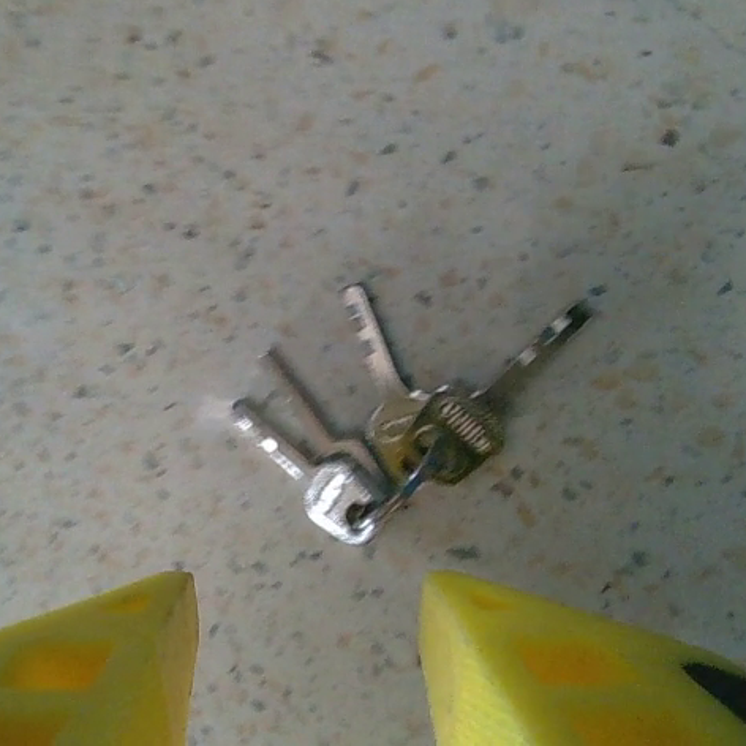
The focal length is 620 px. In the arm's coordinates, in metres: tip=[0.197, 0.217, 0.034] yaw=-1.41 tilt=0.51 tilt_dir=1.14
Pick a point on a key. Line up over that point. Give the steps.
Key: pixel (343, 492)
Spot straight below the gripper: (361, 537)
Gap right in the picture ≈ -0.004 m
Gap up in the picture ≈ 0.009 m
Picture right, in the arm's axes = (cos(yaw), sin(yaw)) = (cos(-1.41), sin(-1.41)) = (0.160, -0.987)
Picture up, in the arm's axes = (-sin(yaw), cos(yaw)) = (0.987, 0.160)
Move = gap right * picture right + gap up * picture up = -0.004 * (0.160, -0.987) + 0.009 * (0.987, 0.160) = (0.008, 0.005) m
Goal = tip + move = (0.197, 0.217) + (0.008, 0.005) = (0.205, 0.222) m
Length of the move = sqrt(0.008^2 + 0.005^2) = 0.009 m
Lined up before moving (within 0.02 m)? 0.009 < 0.02, so yes
